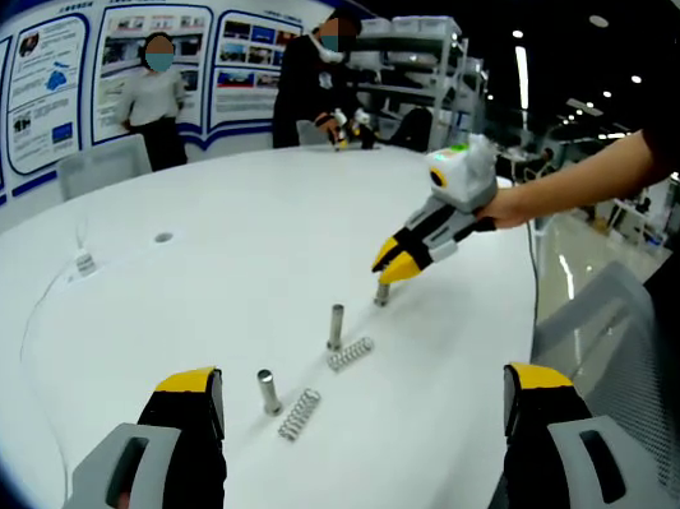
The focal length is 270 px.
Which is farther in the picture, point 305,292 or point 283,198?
point 283,198

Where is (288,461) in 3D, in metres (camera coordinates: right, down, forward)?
(-0.044, 0.168, 0.170)

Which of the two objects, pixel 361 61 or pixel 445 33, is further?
pixel 361 61

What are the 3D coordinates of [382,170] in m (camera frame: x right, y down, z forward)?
(0.166, -0.336, 1.034)

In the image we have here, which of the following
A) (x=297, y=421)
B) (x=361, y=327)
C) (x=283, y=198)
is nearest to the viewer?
(x=297, y=421)

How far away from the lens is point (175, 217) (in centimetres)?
51.2

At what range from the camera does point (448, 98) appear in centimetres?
223.3

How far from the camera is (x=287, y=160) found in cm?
104.9

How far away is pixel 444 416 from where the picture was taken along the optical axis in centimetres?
21.2

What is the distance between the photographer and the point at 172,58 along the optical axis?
1340 mm

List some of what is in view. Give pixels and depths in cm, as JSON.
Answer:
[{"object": "table", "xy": [197, 263], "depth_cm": 38.5}]

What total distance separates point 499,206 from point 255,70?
254.7cm

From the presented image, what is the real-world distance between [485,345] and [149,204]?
759 mm

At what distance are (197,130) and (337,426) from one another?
237.7cm

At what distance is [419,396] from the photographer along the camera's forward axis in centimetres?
23.4

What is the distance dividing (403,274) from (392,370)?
0.360ft

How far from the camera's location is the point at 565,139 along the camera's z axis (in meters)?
2.926

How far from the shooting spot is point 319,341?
0.290 meters
